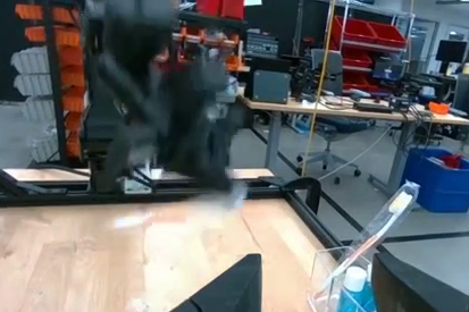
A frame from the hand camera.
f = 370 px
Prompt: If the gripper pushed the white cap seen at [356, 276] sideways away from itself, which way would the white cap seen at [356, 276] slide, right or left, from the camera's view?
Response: Right

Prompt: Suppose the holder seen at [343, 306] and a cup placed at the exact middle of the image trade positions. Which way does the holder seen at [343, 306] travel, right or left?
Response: Left

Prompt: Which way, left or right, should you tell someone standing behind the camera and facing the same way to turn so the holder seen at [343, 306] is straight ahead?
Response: Right

